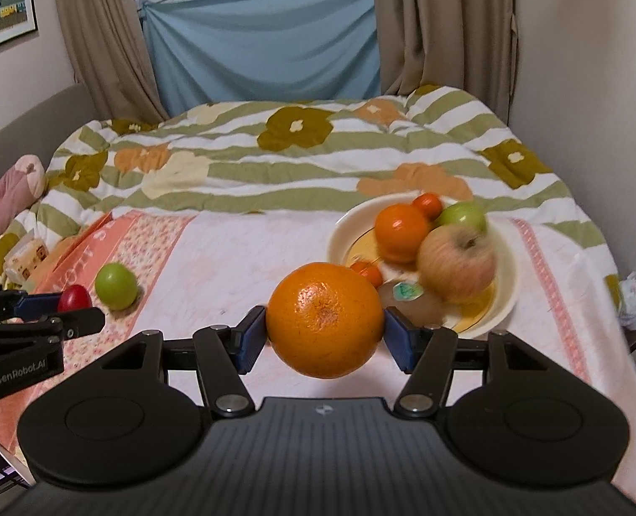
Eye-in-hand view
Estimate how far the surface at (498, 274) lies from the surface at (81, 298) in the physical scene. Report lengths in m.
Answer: 0.369
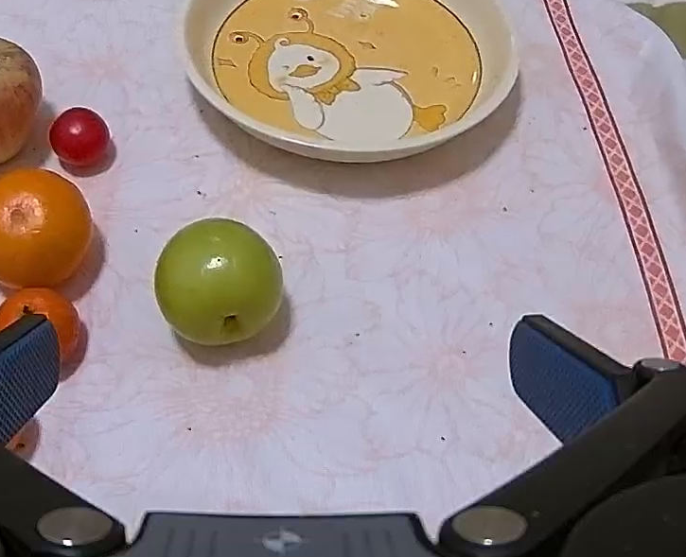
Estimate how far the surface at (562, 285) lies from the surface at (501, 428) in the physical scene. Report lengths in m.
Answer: 0.083
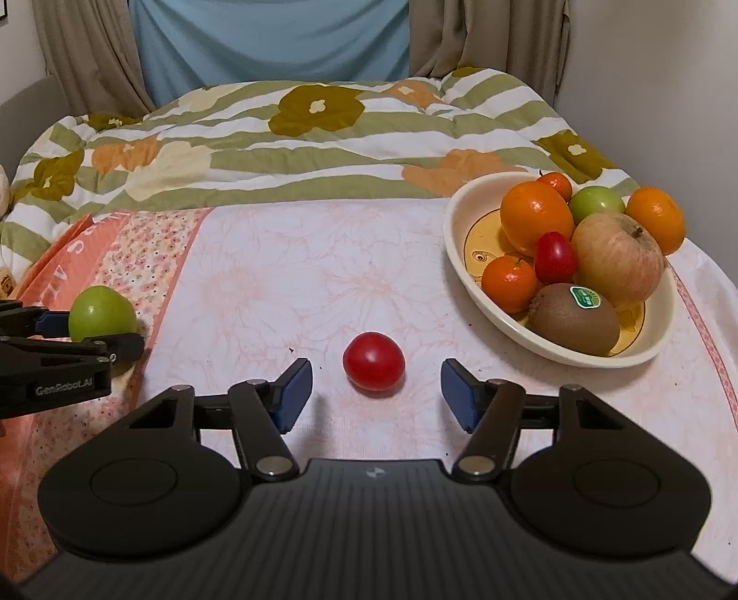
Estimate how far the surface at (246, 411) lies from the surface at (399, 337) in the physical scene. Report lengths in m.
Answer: 0.143
